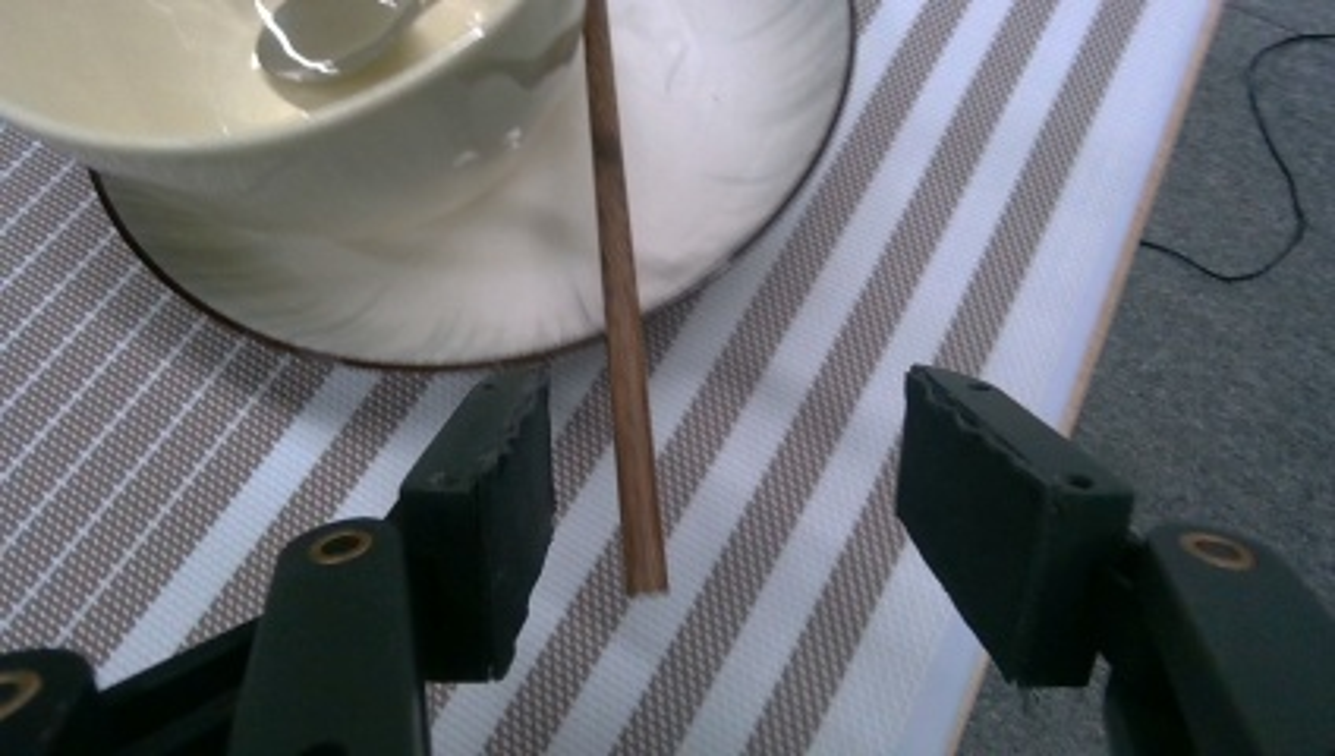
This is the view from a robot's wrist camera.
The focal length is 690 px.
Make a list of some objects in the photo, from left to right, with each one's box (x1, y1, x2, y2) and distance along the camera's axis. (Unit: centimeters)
1. striped placemat: [0, 0, 1219, 753]; 18.1 cm
2. white ceramic bowl: [0, 0, 582, 239]; 15.5 cm
3. white plate: [101, 0, 853, 369]; 17.9 cm

